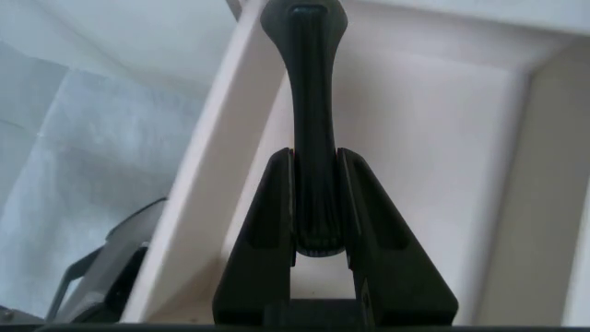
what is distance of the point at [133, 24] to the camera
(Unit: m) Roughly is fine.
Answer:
I'd say 0.43 meters.
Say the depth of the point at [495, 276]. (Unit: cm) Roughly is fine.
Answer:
The depth is 33 centimeters.
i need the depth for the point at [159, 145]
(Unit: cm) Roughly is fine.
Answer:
Close to 94 centimeters.
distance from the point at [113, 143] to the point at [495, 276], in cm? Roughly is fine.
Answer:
Roughly 103 centimeters.
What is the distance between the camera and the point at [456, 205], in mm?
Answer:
The point at [456, 205] sits about 381 millimeters away.
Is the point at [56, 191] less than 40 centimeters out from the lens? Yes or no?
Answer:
No.
